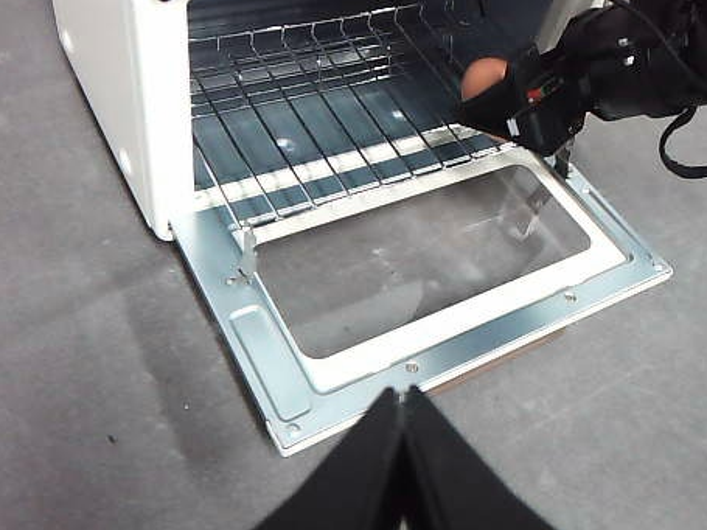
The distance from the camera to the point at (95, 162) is 0.50 metres.
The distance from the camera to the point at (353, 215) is 0.51 metres.
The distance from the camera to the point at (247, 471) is 0.39 metres.
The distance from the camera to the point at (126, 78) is 0.36 metres.
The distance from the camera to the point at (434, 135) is 0.52 metres.
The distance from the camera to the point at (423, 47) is 0.60 metres.
